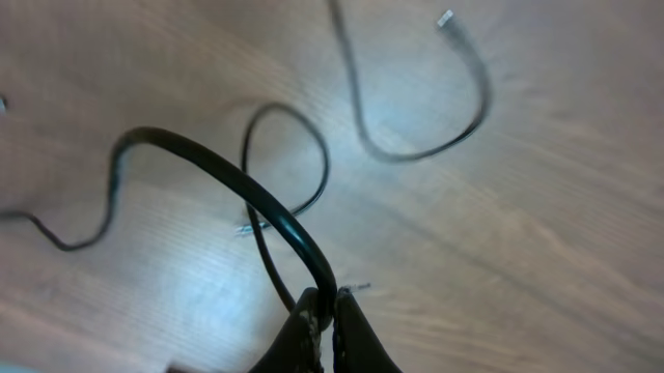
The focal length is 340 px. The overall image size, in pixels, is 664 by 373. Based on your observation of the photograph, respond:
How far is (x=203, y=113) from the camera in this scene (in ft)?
1.07

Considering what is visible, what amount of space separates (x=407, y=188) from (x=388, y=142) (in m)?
0.06

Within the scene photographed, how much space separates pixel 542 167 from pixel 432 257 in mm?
165

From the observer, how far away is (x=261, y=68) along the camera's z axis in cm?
32.3

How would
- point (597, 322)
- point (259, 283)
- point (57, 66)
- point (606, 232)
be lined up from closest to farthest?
point (57, 66)
point (259, 283)
point (606, 232)
point (597, 322)

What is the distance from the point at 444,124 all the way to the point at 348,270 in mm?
195

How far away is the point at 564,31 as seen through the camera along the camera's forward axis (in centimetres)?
35.2

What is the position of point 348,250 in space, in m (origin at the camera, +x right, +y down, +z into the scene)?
(0.017, 0.072, 0.384)

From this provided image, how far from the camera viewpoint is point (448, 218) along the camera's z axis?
0.39m

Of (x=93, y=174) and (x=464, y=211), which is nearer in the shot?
(x=93, y=174)

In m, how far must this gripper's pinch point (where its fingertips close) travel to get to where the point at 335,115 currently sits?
0.27

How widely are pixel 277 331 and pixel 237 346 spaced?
0.168 ft

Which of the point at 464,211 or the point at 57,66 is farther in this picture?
the point at 464,211

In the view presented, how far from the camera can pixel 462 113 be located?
36.0cm

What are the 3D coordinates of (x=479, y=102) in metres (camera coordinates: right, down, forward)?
(0.157, -0.092, 0.360)

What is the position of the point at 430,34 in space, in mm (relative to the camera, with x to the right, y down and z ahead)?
(97, -153, 335)

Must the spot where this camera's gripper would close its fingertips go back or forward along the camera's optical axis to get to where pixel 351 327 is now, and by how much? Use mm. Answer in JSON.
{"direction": "back", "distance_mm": 26}

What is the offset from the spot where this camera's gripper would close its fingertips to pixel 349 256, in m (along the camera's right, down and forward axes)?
(0.019, 0.045, 0.291)

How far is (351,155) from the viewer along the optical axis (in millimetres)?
355

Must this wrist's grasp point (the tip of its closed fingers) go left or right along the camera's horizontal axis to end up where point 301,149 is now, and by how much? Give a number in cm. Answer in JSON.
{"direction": "left", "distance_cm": 3.2}

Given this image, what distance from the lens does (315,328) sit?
7.1cm

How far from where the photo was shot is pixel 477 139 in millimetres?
370

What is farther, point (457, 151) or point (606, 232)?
point (606, 232)

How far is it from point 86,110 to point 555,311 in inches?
23.46

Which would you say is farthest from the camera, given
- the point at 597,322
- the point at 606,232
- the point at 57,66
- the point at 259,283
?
the point at 597,322

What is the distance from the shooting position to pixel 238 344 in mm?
397

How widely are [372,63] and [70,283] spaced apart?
38.9cm
